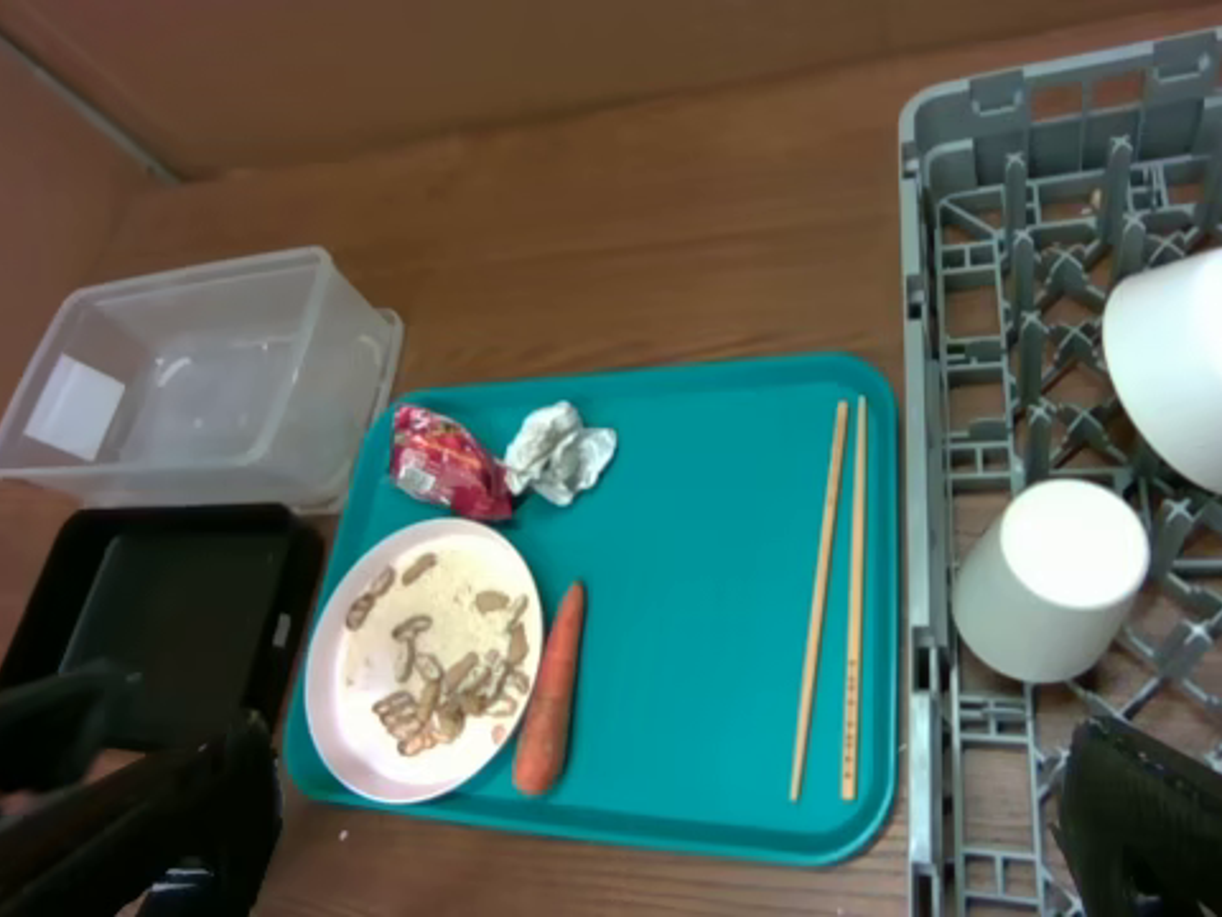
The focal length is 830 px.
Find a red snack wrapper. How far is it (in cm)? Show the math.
Pixel: (446, 469)
Endpoints: (437, 503), (465, 432)
Apparent span = √((465 − 437)² + (503 − 432)²) = 76 px
True span ≈ 5.6 cm
Depth = focal length × true span ÷ apparent span = 830 × 5.6 ÷ 76 = 61.2 cm
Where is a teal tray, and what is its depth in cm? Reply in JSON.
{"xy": [683, 543], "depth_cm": 53.3}
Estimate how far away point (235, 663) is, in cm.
62.5
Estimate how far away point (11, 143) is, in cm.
86.0
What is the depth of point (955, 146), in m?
0.516
